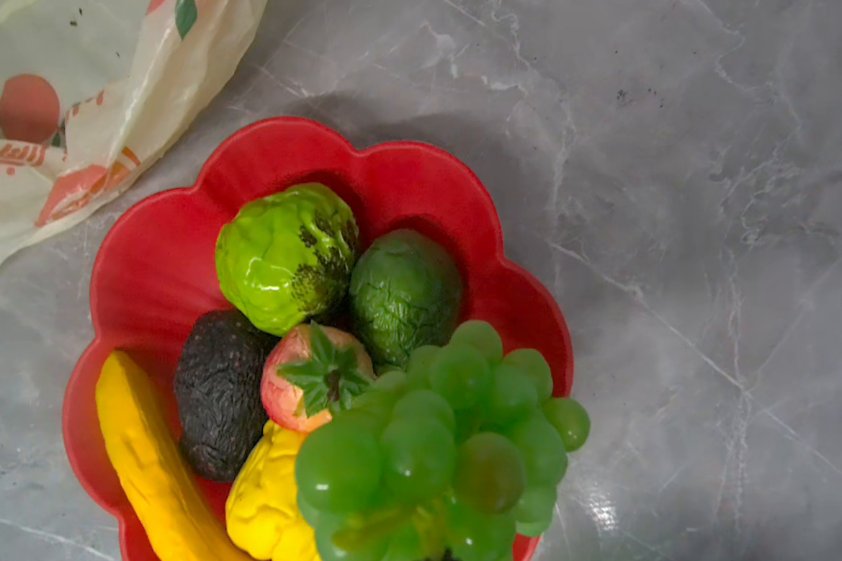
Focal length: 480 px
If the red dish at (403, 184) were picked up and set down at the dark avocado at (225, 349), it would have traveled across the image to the left.
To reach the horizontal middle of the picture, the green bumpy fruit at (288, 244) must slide right.
